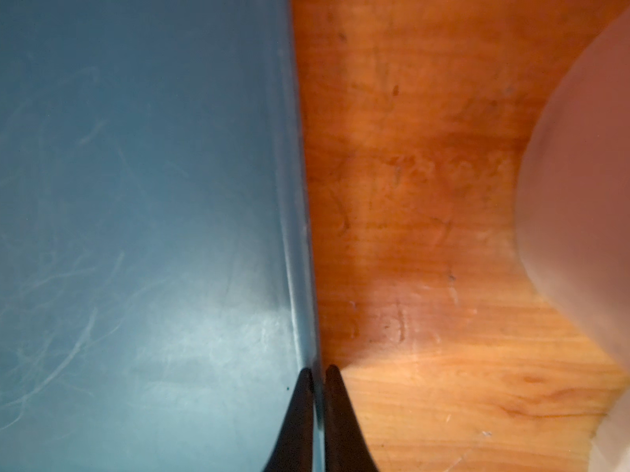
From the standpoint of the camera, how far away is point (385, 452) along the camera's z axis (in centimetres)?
11.1

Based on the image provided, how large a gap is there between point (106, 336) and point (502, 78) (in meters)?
0.15

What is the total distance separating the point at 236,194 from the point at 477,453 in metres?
0.13

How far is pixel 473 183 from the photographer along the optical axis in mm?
71

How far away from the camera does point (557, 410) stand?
93 millimetres

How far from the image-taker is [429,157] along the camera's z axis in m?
0.07

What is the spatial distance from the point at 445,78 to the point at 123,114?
88 mm

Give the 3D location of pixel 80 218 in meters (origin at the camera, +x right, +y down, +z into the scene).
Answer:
(-0.075, -0.005, 0.085)

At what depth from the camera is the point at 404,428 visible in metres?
0.11

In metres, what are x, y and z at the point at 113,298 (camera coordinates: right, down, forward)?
(-0.070, 0.020, 0.094)

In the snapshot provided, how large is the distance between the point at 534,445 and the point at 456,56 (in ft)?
0.42

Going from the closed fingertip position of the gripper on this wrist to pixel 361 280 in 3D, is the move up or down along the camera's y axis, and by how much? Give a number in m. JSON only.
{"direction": "up", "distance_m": 0.035}

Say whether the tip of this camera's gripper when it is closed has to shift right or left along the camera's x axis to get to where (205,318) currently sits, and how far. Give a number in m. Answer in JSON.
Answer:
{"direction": "left", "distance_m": 0.041}

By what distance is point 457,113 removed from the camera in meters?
0.07

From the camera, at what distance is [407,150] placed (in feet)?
0.23

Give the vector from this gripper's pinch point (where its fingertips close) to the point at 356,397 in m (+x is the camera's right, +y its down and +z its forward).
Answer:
(0.014, 0.009, 0.007)

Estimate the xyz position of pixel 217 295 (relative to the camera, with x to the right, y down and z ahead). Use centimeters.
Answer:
(-3.3, 1.9, 9.2)

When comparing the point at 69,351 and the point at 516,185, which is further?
the point at 69,351

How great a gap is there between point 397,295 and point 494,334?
0.111ft

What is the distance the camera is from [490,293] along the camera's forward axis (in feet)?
0.27

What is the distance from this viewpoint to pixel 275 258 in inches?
3.42

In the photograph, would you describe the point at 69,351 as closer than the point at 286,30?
No

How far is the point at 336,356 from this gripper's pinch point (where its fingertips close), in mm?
9

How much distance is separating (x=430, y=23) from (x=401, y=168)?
0.03 m

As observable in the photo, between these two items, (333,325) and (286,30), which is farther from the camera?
(333,325)
